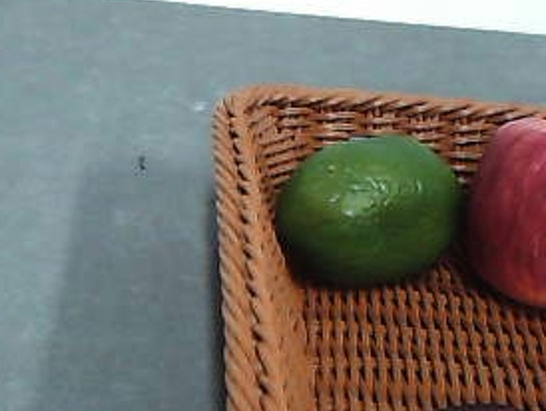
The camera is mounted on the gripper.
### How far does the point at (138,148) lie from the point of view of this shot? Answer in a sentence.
I'd say 48.6 cm.

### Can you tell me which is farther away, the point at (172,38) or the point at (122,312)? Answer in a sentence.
I think the point at (172,38).

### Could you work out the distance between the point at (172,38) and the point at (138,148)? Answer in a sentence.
I'd say 18.9 cm.

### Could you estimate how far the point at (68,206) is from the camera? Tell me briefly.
Roughly 42.1 cm.

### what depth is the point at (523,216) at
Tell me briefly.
Somewhere near 34.1 cm.

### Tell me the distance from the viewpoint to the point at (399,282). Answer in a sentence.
That's 37.5 cm.

